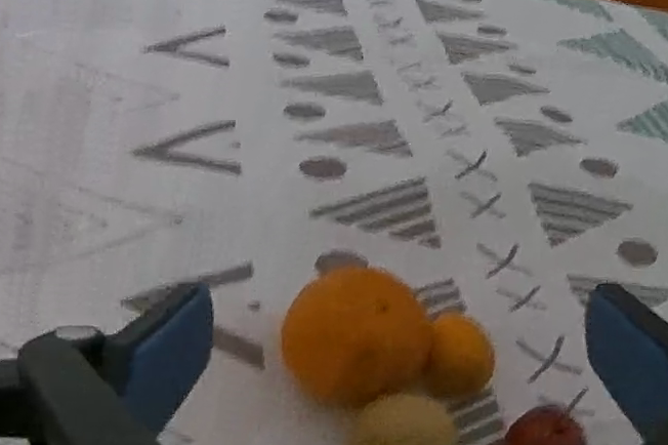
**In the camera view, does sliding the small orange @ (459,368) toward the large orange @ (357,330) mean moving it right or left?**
left

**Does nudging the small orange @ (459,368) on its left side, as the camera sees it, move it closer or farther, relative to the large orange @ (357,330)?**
farther

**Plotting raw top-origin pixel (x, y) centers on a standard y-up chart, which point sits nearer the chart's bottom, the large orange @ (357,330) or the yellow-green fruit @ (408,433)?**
the large orange

